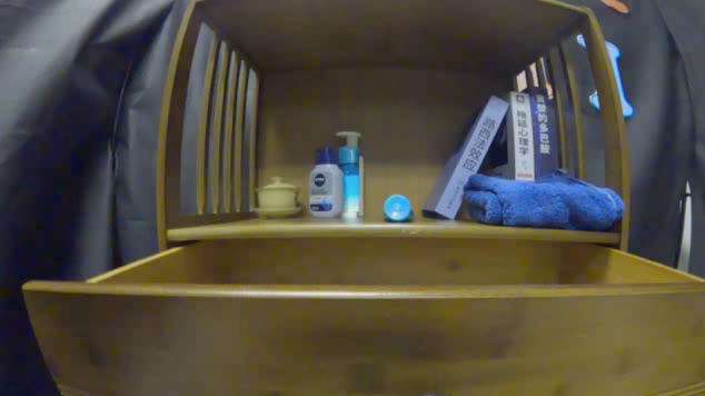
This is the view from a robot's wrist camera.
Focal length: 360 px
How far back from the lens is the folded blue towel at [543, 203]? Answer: That's 352 millimetres.
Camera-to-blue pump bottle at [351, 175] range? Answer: The depth is 659 millimetres.
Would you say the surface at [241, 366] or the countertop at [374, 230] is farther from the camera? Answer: I think the countertop at [374, 230].
